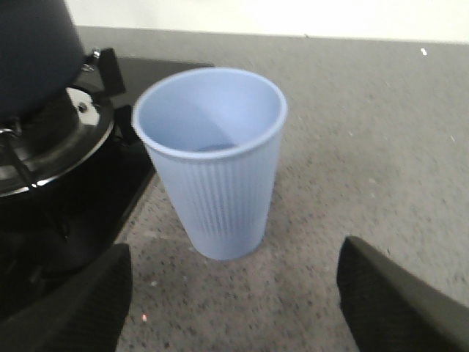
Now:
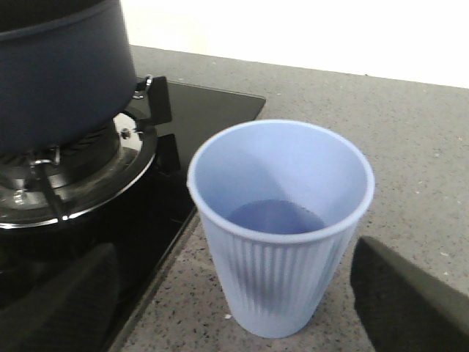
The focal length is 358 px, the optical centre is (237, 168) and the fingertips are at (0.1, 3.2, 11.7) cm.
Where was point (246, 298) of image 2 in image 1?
[199, 221]
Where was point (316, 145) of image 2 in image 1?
[244, 88]
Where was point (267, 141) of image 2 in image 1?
[201, 89]
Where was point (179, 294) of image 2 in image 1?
[146, 236]
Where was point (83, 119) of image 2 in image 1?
[39, 90]
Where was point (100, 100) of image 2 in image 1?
[52, 71]
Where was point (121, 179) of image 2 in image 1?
[84, 146]
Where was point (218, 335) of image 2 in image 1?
[182, 263]
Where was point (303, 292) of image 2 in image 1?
[243, 209]
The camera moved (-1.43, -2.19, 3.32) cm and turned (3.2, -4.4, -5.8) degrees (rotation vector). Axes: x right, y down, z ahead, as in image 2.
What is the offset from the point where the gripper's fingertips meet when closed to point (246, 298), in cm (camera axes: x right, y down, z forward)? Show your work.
Match in image 1: (199, 221)
Lens distortion: small
Without the rotation = (199, 221) rotated by (-3.2, 4.4, 5.8) degrees = (220, 238)
Shift in y = 238 - 298 = -60 px
Pixels from centre = 238 - 168 = 70 px
Depth = (focal length * move down - pixels from centre * move ahead) / shift = (358 * (-2.19) - 70 * 3.32) / (-60) = (-784.02 - 232.4) / (-60) = -1016.42 / (-60) = 16.9 cm
Right of the camera = (x - centre x) * depth / focal length = (246 - 237) * 16.9 / 358 = 0.4 cm
Down from the camera = (y - centre y) * depth / focal length = (298 - 168) * 16.9 / 358 = 6.1 cm
From the fingertips = (right, down, depth) - fingertips = (0.4, 6.1, 16.9) - (0.1, 3.2, 11.7) = (0.3, 2.9, 5.2) cm
Between the fingers? no
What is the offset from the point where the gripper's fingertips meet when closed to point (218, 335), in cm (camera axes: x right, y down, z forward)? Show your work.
Match in image 1: (182, 263)
Lens distortion: small
Without the rotation = (182, 263) rotated by (-3.2, 4.4, 5.8) degrees = (199, 279)
Shift in y = 279 - 335 = -56 px
Pixels from centre = 279 - 168 = 111 px
Depth = (focal length * move down - pixels from centre * move ahead) / shift = (358 * (-2.19) - 111 * 3.32) / (-56) = (-784.02 - 368.52) / (-56) = -1152.54 / (-56) = 20.6 cm
Right of the camera = (x - centre x) * depth / focal length = (218 - 237) * 20.6 / 358 = -1.1 cm
Down from the camera = (y - centre y) * depth / focal length = (335 - 168) * 20.6 / 358 = 9.6 cm
From the fingertips = (right, down, depth) - fingertips = (-1.1, 9.6, 20.6) - (0.1, 3.2, 11.7) = (-1.2, 6.4, 8.9) cm
Between the fingers? no
